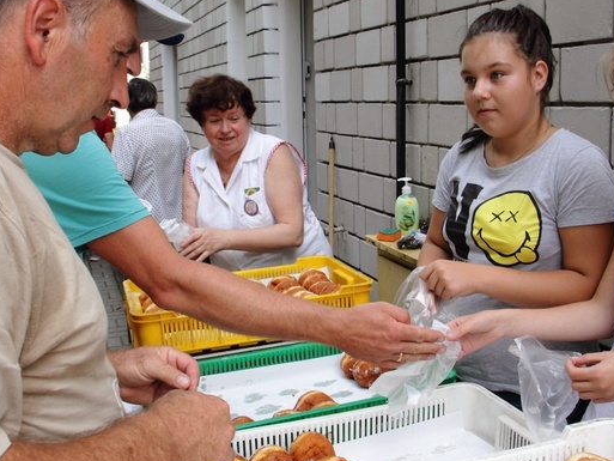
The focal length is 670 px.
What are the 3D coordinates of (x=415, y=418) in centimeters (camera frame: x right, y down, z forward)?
(31, 53, 191)

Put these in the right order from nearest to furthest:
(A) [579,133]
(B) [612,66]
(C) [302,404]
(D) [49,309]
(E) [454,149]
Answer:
(D) [49,309]
(B) [612,66]
(C) [302,404]
(E) [454,149]
(A) [579,133]

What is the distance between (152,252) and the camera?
6.89 feet

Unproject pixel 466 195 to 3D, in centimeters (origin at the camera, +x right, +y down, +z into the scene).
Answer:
(56, -12, 235)

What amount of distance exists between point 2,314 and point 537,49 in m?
1.89

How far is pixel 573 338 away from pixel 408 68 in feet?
9.77

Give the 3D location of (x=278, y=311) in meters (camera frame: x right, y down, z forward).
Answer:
(-0.09, 0.24, 2.02)

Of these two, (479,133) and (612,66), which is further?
(479,133)

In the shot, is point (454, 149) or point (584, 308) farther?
point (454, 149)

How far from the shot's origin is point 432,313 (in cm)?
209

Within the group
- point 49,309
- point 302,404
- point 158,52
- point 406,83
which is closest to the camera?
point 49,309

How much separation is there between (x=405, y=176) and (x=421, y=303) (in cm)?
273

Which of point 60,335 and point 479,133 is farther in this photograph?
point 479,133

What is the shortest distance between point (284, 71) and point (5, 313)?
689 cm

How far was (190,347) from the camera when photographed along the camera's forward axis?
2731mm

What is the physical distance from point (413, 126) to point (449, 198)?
2201 millimetres

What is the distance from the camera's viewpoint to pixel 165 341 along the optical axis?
2.71 metres

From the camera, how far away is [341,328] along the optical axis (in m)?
1.96

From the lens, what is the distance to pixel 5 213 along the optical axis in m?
1.02

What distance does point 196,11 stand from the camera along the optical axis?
11452mm

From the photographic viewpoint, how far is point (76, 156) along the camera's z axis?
81.5 inches

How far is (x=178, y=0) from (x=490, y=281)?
12.4m

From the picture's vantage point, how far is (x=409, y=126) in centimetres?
465
